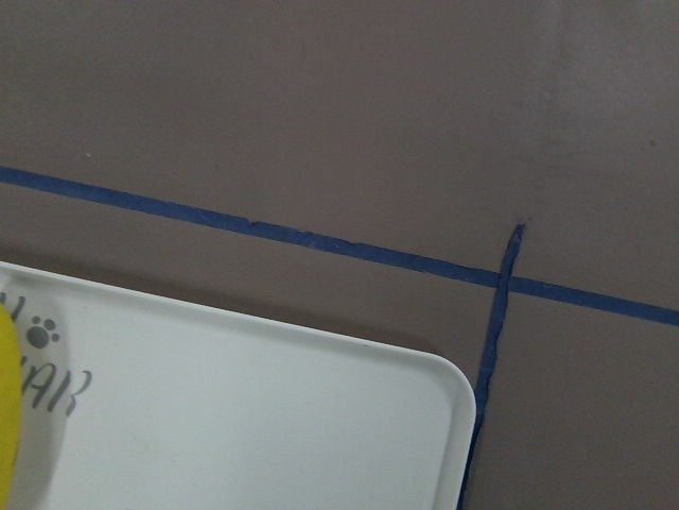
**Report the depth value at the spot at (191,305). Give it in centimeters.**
Roughly 29.8 cm.

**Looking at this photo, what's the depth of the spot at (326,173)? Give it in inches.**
That's 12.4 in.

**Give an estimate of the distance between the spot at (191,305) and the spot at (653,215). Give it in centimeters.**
About 30.0 cm apart.

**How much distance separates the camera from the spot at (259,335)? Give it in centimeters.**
About 30.6 cm.

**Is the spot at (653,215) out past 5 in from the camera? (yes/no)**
yes

